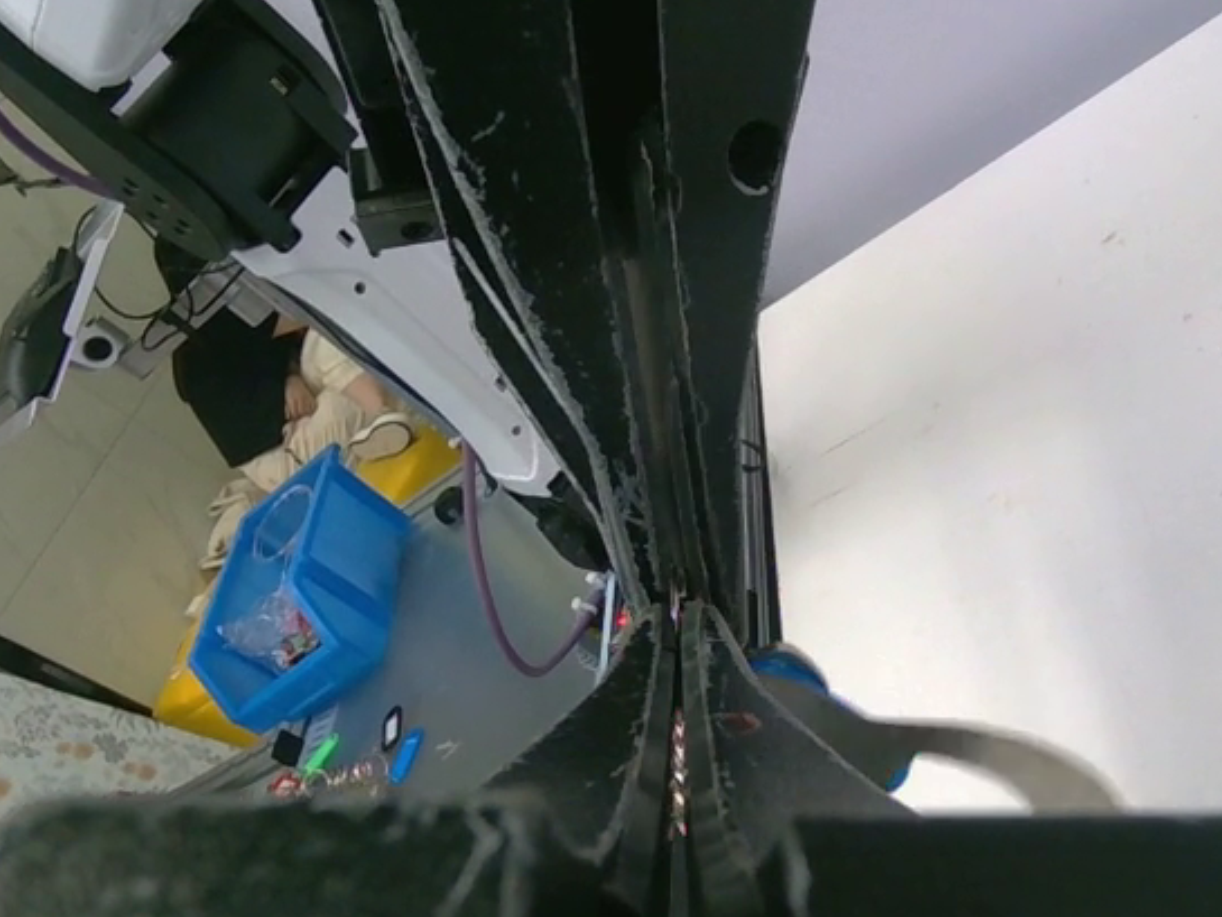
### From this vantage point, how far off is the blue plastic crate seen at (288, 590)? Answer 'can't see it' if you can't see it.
The distance between the lens and the blue plastic crate seen at (288, 590) is 32.9 inches.

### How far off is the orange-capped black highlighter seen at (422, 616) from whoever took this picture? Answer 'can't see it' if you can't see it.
can't see it

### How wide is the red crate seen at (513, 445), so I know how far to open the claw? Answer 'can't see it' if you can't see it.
can't see it

